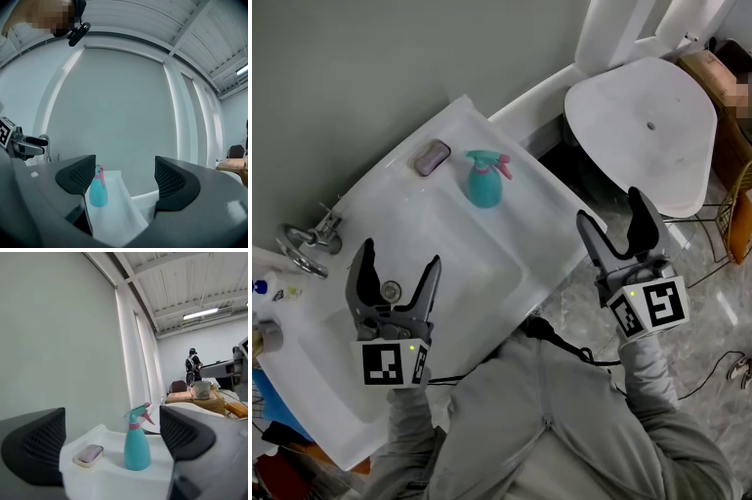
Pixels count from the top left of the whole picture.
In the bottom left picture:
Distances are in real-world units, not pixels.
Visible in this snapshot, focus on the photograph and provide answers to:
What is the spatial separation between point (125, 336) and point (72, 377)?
928 millimetres

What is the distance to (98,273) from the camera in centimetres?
89.8

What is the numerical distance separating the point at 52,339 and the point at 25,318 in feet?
0.554

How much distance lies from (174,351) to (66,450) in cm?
406.6

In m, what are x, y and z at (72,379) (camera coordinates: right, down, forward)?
(-0.283, 0.023, 0.538)

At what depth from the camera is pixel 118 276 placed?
3.593 ft

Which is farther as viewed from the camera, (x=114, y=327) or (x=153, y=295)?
(x=153, y=295)

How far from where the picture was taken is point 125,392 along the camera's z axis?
1.152 m

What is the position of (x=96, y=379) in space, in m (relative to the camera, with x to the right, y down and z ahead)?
(-0.194, 0.025, 0.733)

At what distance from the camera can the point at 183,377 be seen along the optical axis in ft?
11.611

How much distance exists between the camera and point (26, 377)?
1.050ft

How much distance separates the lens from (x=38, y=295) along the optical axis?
0.334 meters

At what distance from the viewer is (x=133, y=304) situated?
1746 mm

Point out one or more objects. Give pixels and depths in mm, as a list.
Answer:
- bottle (136, 441): 270 mm

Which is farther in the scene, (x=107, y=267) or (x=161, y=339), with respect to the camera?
(x=161, y=339)

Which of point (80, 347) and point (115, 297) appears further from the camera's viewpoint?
point (115, 297)

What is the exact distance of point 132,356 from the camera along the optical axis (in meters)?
1.226

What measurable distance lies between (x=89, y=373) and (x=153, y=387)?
1605 millimetres
